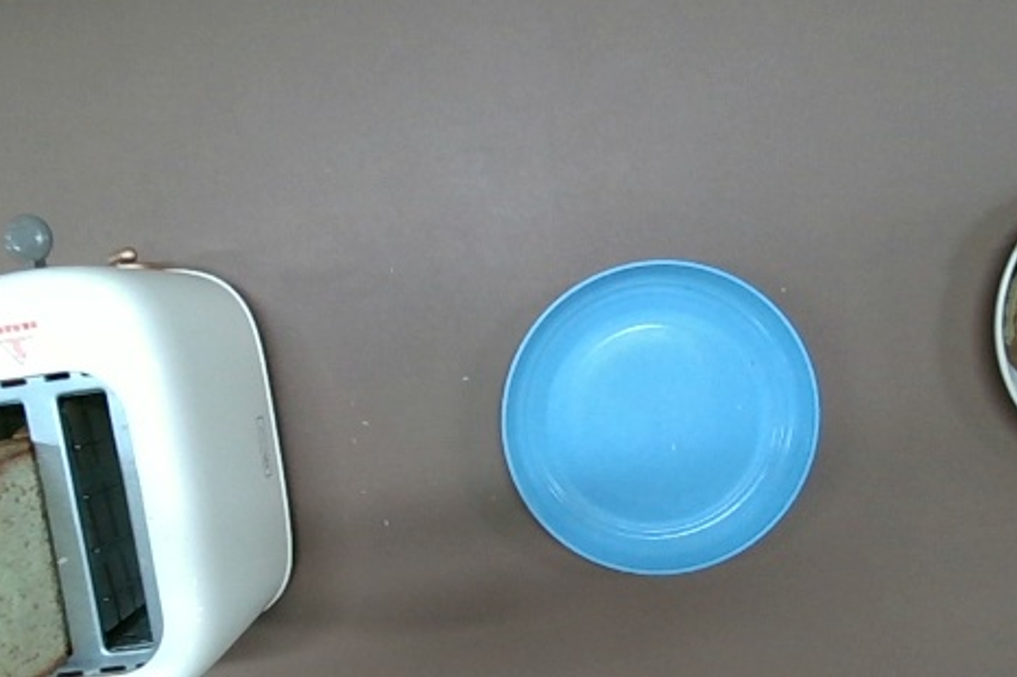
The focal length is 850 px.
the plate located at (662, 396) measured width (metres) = 0.199
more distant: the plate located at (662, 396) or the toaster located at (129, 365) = plate
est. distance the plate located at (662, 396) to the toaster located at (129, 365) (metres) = 0.319
